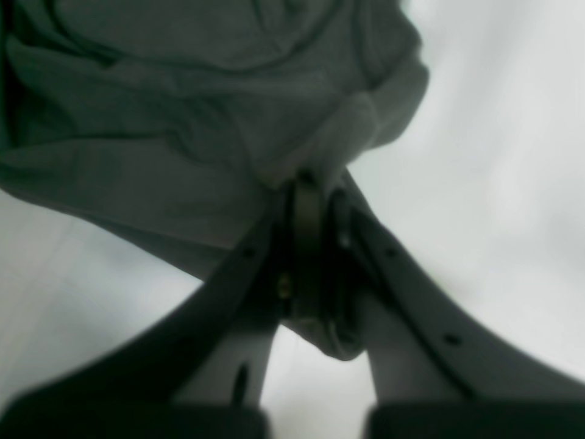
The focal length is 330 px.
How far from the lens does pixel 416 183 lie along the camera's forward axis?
7.04 inches

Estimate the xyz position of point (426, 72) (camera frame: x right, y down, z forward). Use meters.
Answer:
(0.073, -0.080, 0.176)

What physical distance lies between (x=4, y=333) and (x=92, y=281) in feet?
0.30

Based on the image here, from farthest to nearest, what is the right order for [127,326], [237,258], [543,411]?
[127,326] → [237,258] → [543,411]

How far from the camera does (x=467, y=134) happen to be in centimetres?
17.2

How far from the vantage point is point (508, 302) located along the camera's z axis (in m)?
0.16

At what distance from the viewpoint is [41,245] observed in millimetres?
263

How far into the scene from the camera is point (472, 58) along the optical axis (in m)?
0.17

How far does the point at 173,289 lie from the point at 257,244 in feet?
0.52

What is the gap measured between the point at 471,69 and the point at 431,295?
161 millimetres

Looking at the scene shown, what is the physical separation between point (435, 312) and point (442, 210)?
12.5 centimetres

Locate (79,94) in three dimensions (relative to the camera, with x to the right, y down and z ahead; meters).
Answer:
(-0.127, -0.075, 0.211)

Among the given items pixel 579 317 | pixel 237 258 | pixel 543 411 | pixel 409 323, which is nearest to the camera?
pixel 543 411

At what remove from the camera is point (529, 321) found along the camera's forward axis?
15.6cm

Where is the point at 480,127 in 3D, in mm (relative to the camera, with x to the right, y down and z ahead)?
(101, -49, 170)

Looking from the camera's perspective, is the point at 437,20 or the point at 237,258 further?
the point at 437,20

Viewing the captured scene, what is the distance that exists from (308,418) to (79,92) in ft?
0.77

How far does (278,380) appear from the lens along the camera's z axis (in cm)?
19.5

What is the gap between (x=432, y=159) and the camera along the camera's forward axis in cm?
17.7

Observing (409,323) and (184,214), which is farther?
(184,214)

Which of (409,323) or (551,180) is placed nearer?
(409,323)

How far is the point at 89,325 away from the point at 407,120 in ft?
0.82

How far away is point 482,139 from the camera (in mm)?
169
